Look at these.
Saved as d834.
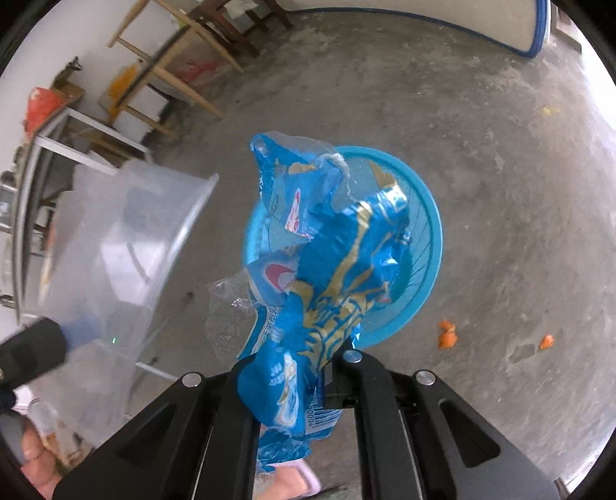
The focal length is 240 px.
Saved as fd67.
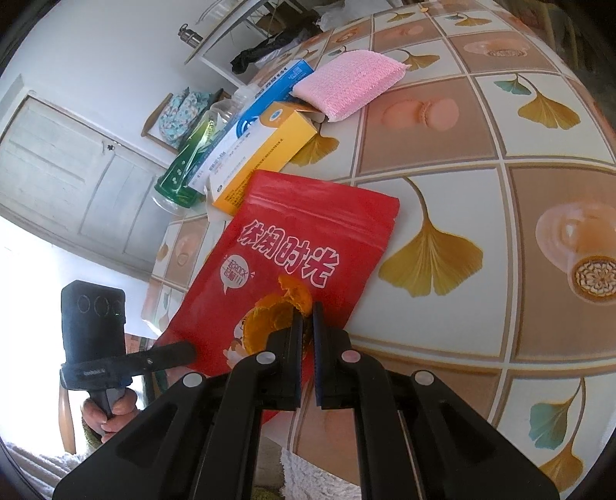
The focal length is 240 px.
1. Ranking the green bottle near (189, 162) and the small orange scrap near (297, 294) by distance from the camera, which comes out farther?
The green bottle.
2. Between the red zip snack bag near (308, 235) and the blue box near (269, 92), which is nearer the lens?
The red zip snack bag.
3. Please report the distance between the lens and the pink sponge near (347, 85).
156mm.
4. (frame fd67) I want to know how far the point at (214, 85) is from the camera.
1315mm.
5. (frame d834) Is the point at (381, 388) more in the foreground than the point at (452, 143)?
Yes.
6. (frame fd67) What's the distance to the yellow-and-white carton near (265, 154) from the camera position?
197mm.
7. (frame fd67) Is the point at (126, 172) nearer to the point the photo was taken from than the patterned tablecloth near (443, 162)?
No.
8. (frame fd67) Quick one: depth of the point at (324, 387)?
64mm.
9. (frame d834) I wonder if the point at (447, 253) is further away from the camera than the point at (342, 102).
No.
